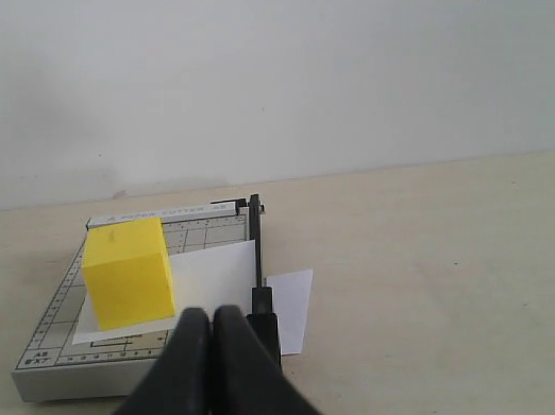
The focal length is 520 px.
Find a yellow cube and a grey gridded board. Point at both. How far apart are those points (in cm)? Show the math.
Yellow cube: pixel (125, 262), depth ~ 38.1 cm
Grey gridded board: pixel (57, 368), depth ~ 37.7 cm
Offset in the image plane ~ 8.9 cm
Depth offset = 38.1 - 37.7 = 0.4 cm
Total distance = sqrt(offset in the image plane**2 + depth offset**2) = sqrt(8.9**2 + 0.4**2) = 8.9 cm
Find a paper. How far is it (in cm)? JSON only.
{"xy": [291, 289], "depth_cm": 47.3}
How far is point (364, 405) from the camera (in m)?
0.35
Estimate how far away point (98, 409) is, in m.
0.38
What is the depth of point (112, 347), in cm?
38.6
